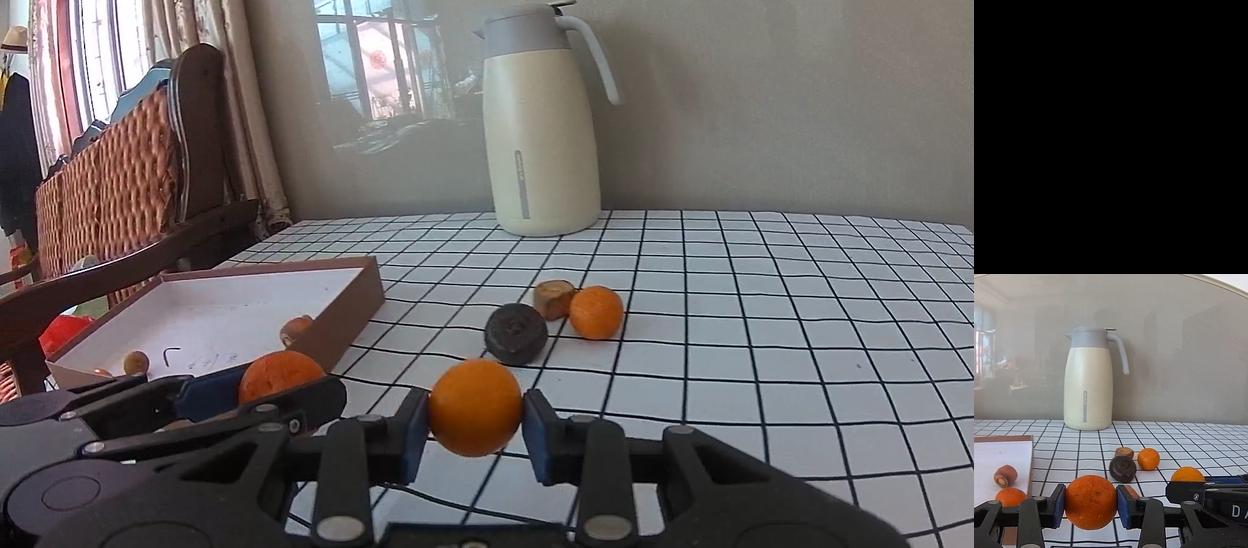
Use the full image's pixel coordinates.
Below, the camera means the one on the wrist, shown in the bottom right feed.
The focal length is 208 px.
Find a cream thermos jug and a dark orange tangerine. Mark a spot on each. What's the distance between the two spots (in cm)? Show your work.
Cream thermos jug: at (1087, 381), depth: about 50.0 cm
Dark orange tangerine: at (1090, 502), depth: about 12.9 cm
Difference across the image: about 18.5 cm
Depth difference = 50.0 - 12.9 = 37.1 cm
Total distance = sqrt(difference across the image^2 + depth difference^2) = sqrt(18.5^2 + 37.1^2) = 41.5 cm
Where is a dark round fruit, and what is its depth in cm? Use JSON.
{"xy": [1123, 469], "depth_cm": 30.5}
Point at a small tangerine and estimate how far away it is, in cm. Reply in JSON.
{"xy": [1148, 459], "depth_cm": 33.6}
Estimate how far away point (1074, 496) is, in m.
0.13
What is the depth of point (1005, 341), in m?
0.59
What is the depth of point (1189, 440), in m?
0.50
